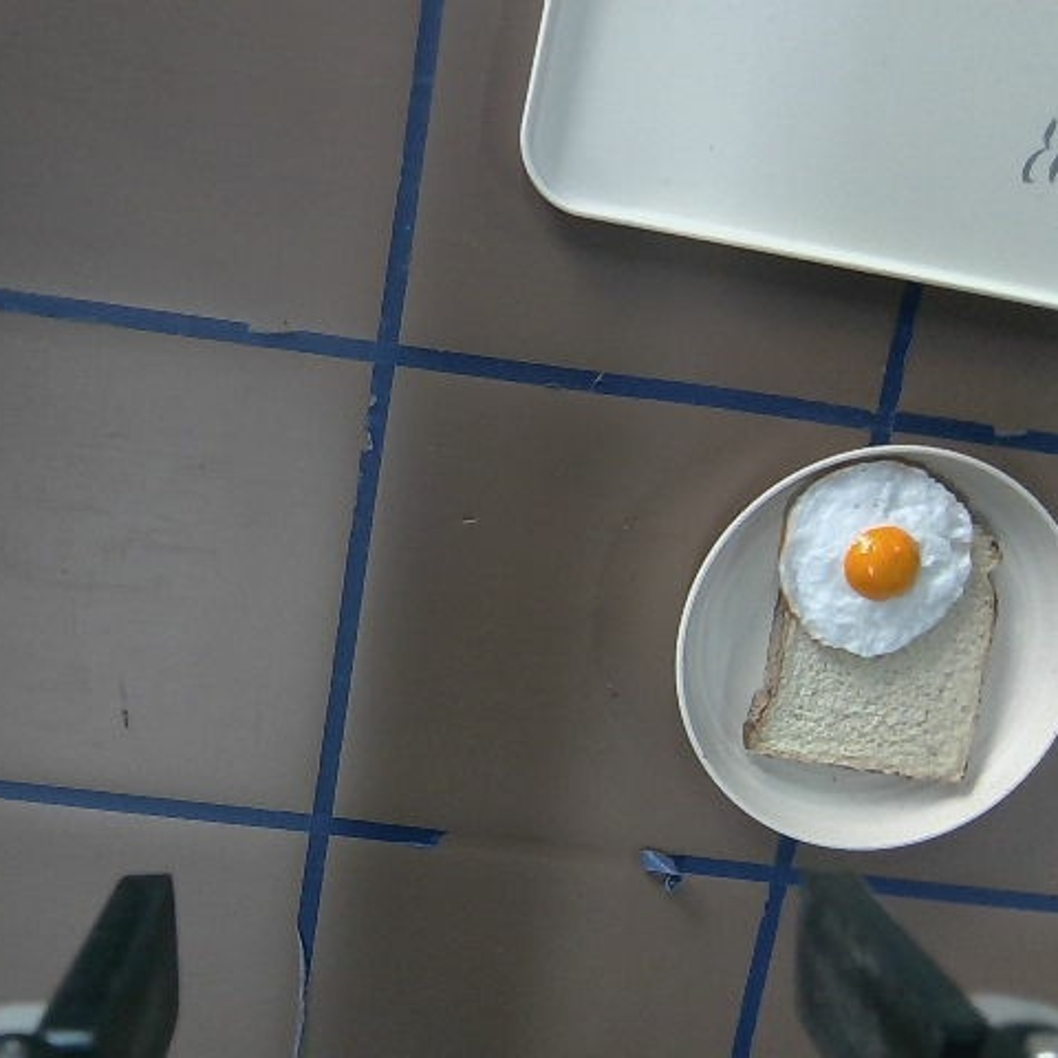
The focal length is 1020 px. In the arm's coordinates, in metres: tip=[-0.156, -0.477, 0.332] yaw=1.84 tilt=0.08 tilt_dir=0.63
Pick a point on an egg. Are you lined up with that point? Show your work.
Egg: at (873, 552)
Where the gripper would land: (404, 526)
Gap right in the picture ≈ 0.213 m
Gap up in the picture ≈ -0.008 m
Picture right, in the arm's axes = (cos(yaw), sin(yaw)) = (cos(1.84), sin(1.84)) = (-0.266, 0.964)
Picture up, in the arm's axes = (-sin(yaw), cos(yaw)) = (-0.964, -0.266)
Move = gap right × picture right + gap up × picture up = 0.213 × (-0.266, 0.964) + (-0.008) × (-0.964, -0.266) = (-0.049, 0.207) m
Goal = tip + move = (-0.156, -0.477) + (-0.049, 0.207) = (-0.205, -0.270) m
Length of the move = √((-0.049)² + 0.207²) = 0.213 m
Lined up (within 0.02 m)? 0.213 ≥ 0.02, so no
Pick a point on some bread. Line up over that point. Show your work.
Bread: at (893, 715)
Where the gripper would land: (404, 526)
Gap right in the picture ≈ 0.237 m
Gap up in the picture ≈ -0.092 m
Picture right, in the arm's axes = (cos(yaw), sin(yaw)) = (cos(1.84), sin(1.84)) = (-0.266, 0.964)
Picture up, in the arm's axes = (-sin(yaw), cos(yaw)) = (-0.964, -0.266)
Move = gap right × picture right + gap up × picture up = 0.237 × (-0.266, 0.964) + (-0.092) × (-0.964, -0.266) = (0.026, 0.253) m
Goal = tip + move = (-0.156, -0.477) + (0.026, 0.253) = (-0.130, -0.224) m
Length of the move = √(0.026² + 0.253²) = 0.254 m
Lined up to begin with (within 0.02 m)? 0.254 ≥ 0.02, so no
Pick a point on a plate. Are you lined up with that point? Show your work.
Plate: at (812, 803)
Where the gripper would land: (404, 526)
Gap right in the picture ≈ 0.203 m
Gap up in the picture ≈ -0.141 m
Picture right, in the arm's axes = (cos(yaw), sin(yaw)) = (cos(1.84), sin(1.84)) = (-0.266, 0.964)
Picture up, in the arm's axes = (-sin(yaw), cos(yaw)) = (-0.964, -0.266)
Move = gap right × picture right + gap up × picture up = 0.203 × (-0.266, 0.964) + (-0.141) × (-0.964, -0.266) = (0.082, 0.233) m
Goal = tip + move = (-0.156, -0.477) + (0.082, 0.233) = (-0.074, -0.244) m
Length of the move = √(0.082² + 0.233²) = 0.247 m
Lined up (within 0.02 m)? 0.247 ≥ 0.02, so no
